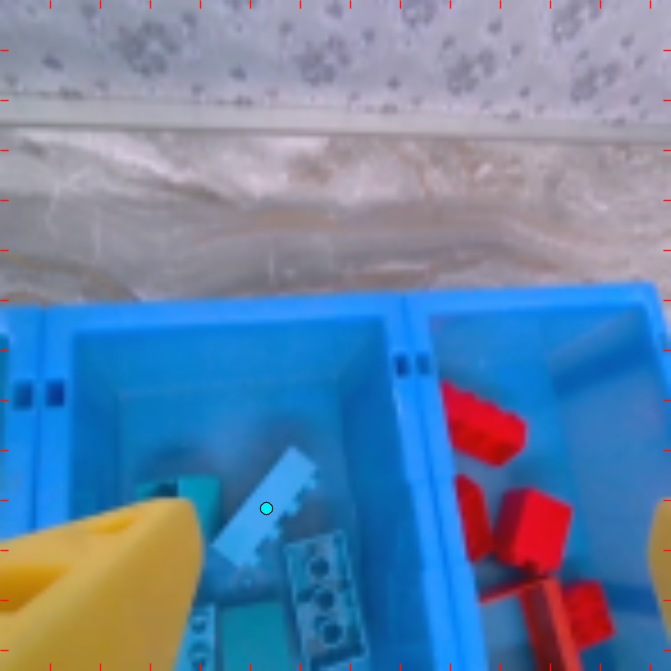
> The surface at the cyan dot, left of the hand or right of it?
Should be left.
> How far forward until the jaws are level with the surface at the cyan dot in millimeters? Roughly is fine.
161 millimetres.
